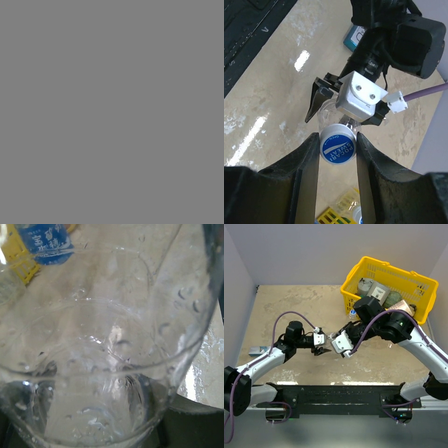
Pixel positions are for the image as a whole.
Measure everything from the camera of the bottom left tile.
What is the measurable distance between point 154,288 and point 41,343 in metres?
0.330

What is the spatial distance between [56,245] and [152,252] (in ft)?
1.124

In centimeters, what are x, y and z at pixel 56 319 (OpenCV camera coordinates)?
(-15.1, -4.5, 48.4)

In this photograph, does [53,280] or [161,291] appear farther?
[53,280]

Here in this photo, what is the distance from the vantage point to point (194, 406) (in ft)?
0.230

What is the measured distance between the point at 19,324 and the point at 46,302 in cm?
9.7

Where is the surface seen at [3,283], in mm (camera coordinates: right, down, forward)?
(-304, -147, 488)

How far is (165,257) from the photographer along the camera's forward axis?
501mm

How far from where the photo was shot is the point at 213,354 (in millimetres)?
274

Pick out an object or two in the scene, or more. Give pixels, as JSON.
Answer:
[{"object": "clear bottle", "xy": [97, 364]}]

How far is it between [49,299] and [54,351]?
16.4cm

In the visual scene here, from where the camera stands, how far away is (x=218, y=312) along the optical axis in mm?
299

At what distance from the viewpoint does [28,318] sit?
49.1 centimetres

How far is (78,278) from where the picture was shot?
0.519 meters

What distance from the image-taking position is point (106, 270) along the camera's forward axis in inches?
20.49

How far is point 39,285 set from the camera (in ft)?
1.731

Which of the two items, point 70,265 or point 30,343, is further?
point 70,265

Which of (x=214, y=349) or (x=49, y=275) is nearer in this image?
(x=214, y=349)
